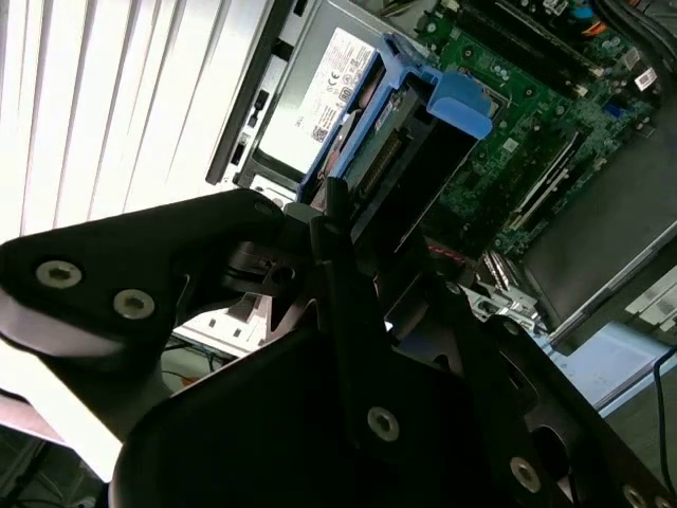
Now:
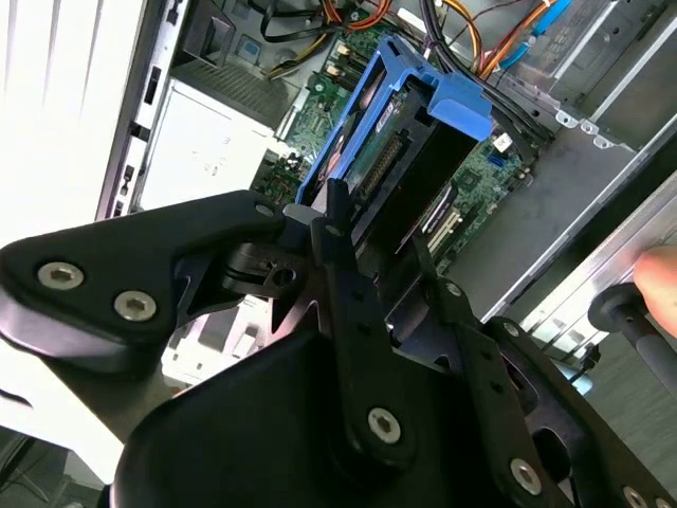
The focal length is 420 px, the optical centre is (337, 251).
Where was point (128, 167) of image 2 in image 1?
[262, 92]
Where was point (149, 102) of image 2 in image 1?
[299, 13]
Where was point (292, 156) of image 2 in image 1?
hidden
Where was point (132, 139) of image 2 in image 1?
[272, 58]
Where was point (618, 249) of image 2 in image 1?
out of view
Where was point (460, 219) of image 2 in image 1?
[567, 175]
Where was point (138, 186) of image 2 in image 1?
[266, 116]
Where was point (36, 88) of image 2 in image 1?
[118, 32]
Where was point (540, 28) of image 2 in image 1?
out of view
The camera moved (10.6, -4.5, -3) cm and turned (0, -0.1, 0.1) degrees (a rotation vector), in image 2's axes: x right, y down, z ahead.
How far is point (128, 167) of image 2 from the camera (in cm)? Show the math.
Same point in image 1: (262, 92)
Lens distortion: small
With the camera's turn undone = (262, 92) rotated by (0, 0.1, -0.1) degrees = (262, 92)
Disparity in x = 262 - 128 = 134 px
Pixels from centre = 262 - 337 = -75 px
Depth = (focal length * move right - pixels from centre * move ahead) / disparity = (420 * 10.6 - (-75) * (-3)) / 134 = (4452 - 225) / 134 = 4227 / 134 = 31.5 cm
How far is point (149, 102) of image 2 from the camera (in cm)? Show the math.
Same point in image 1: (299, 13)
Lens distortion: small
With the camera's turn undone = (299, 13) rotated by (0, 0.1, -0.1) degrees = (299, 13)
Disparity in x = 299 - 149 = 150 px
Pixels from centre = 299 - 337 = -38 px
Depth = (focal length * move right - pixels from centre * move ahead) / disparity = (420 * 10.6 - (-38) * (-3)) / 150 = (4452 - 114) / 150 = 4338 / 150 = 28.9 cm
